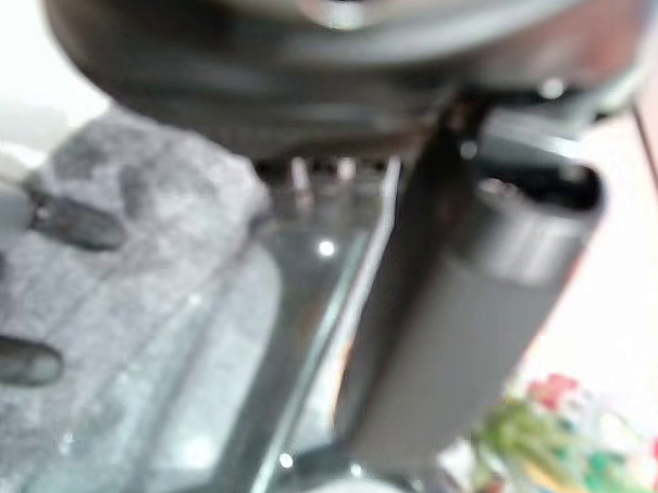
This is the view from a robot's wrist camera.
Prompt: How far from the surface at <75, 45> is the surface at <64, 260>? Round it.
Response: ~64 centimetres

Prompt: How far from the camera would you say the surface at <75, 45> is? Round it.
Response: ~5 centimetres

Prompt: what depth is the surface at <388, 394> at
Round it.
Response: ~7 centimetres

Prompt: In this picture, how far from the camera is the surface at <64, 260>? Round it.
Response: ~56 centimetres

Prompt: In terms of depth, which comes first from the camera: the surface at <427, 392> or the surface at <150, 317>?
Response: the surface at <427, 392>

